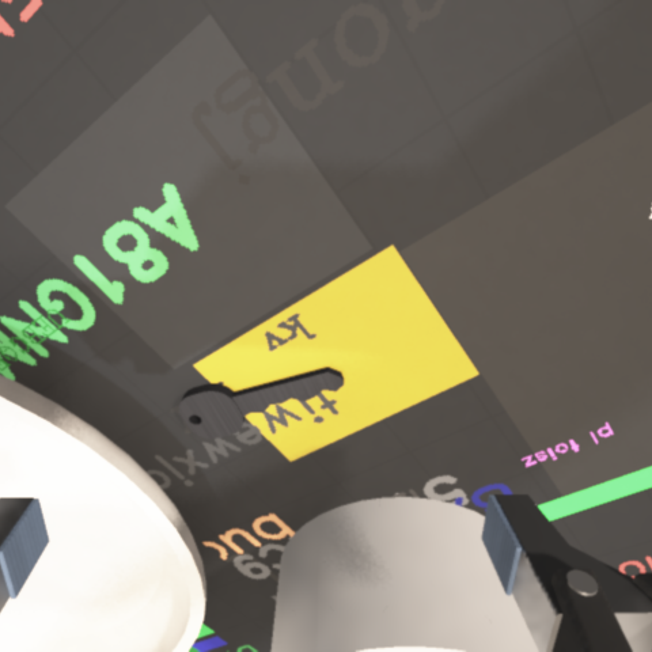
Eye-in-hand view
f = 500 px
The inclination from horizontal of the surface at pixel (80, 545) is 0 degrees.
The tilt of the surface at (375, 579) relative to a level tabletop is 90 degrees.
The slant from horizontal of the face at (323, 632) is 90 degrees.
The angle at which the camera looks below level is 57 degrees.
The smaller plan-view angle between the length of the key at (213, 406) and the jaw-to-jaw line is 21 degrees.
